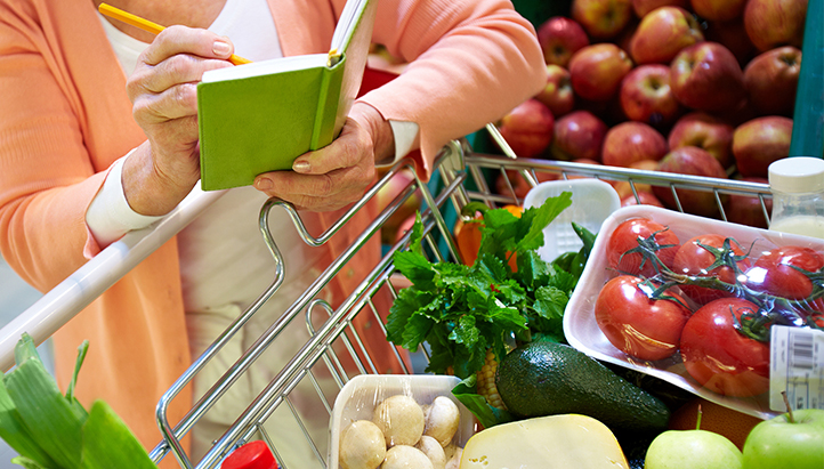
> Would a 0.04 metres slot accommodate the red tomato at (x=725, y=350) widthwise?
No
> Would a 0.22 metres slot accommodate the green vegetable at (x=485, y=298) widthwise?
Yes
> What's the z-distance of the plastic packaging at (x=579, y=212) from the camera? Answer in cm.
That's 80 centimetres.
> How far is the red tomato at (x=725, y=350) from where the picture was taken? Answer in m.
Looks like 0.53 metres.
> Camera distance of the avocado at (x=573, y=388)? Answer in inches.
About 22 inches from the camera.
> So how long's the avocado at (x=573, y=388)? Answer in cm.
13 centimetres, roughly.
